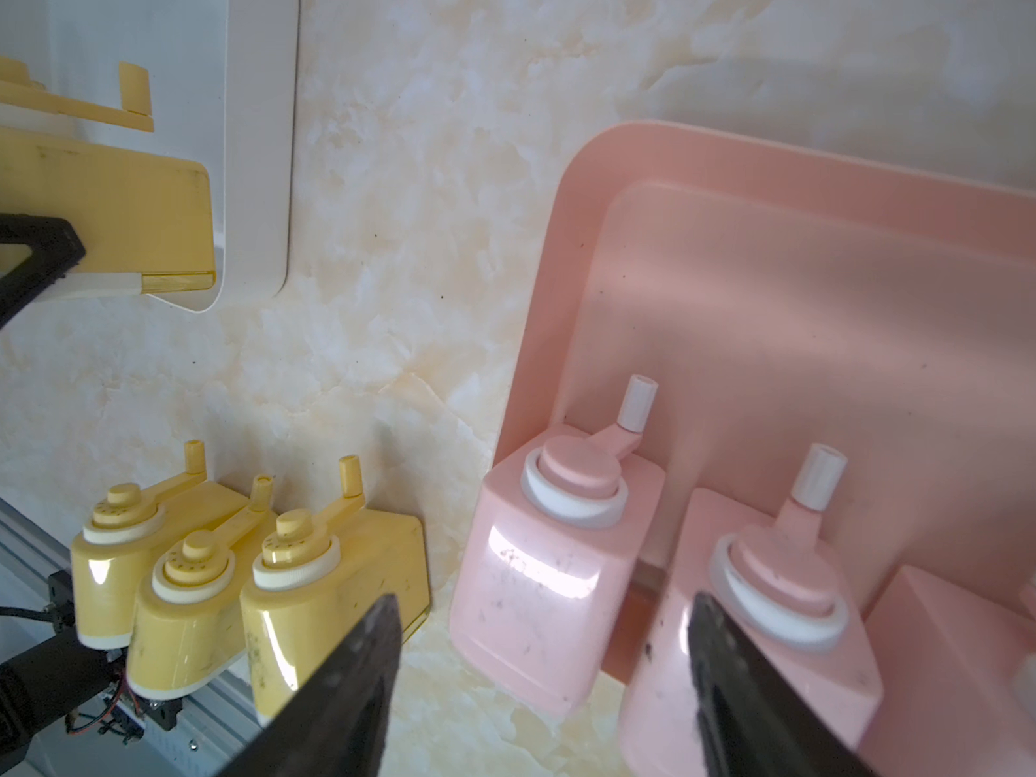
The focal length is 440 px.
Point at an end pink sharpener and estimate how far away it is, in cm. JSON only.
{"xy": [568, 496], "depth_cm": 13.0}
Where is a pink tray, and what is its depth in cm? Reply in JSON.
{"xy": [939, 325], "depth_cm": 14.8}
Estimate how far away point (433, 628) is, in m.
0.262
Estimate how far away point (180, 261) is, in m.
0.210
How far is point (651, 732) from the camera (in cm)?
12.6
